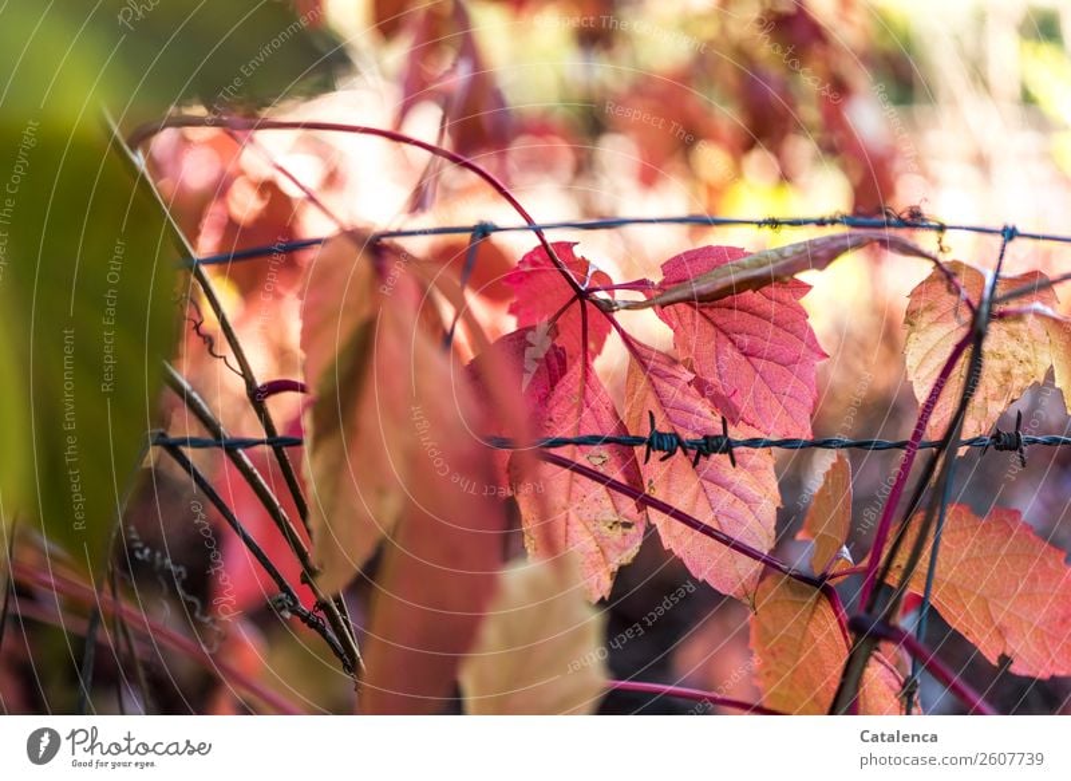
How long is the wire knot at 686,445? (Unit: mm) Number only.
36
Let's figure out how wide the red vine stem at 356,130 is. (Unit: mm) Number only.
3
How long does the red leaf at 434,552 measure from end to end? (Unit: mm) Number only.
107
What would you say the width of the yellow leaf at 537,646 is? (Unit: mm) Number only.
47
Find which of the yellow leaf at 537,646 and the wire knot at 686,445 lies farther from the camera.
wire knot
